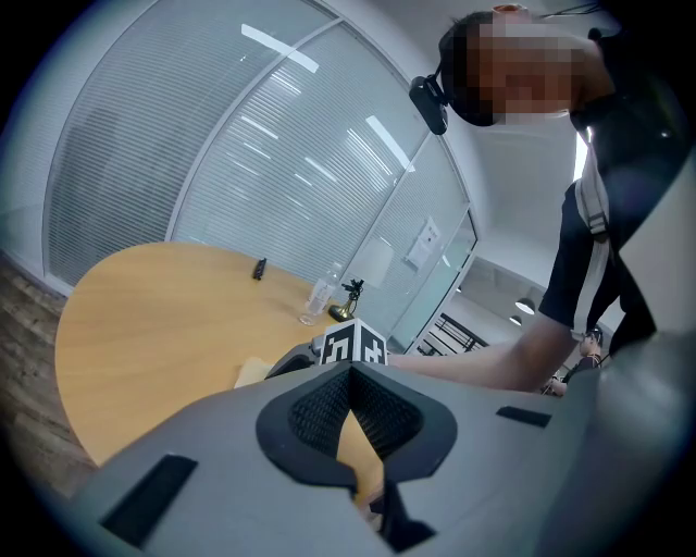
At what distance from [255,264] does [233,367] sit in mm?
612

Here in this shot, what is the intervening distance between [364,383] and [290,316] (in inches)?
19.27

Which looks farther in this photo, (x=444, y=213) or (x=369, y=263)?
(x=444, y=213)

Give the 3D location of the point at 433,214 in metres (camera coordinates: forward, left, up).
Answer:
(1.447, -0.830, 0.629)

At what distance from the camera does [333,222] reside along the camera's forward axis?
100.6cm

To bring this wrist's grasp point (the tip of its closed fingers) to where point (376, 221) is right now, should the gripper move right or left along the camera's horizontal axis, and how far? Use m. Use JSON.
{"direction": "right", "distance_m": 0.195}

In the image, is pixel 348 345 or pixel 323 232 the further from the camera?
pixel 323 232

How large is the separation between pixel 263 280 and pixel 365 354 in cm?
62.2

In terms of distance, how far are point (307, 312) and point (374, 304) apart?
1116 millimetres

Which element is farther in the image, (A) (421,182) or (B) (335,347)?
(A) (421,182)

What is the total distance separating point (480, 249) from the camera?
224.3 centimetres

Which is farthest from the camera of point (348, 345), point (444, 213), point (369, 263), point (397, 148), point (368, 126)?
point (444, 213)

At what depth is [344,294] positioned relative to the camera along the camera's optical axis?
129.3cm

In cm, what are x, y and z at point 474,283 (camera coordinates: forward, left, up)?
(374.4, -335.3, -12.3)

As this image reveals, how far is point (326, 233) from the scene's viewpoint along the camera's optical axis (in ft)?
3.325

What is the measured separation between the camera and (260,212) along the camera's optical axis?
77.6 centimetres

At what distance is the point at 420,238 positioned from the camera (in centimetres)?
149.0

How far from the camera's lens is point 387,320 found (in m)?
1.828

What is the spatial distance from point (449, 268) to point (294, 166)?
2238 millimetres

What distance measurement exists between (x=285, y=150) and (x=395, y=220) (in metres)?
0.913

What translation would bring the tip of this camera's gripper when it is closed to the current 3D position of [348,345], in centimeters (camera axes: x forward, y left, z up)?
(7.0, 0.8, -2.3)

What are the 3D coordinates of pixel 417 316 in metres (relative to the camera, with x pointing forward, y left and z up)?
(2.189, -0.964, -0.528)

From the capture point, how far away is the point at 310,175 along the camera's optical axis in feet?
2.675

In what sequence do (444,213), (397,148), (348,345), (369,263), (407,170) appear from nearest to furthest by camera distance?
(348,345), (369,263), (397,148), (407,170), (444,213)

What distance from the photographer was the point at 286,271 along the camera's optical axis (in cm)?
93.5

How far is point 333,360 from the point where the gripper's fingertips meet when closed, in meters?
0.084

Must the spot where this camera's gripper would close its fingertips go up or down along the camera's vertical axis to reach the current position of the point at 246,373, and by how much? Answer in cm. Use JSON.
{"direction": "down", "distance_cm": 12.0}
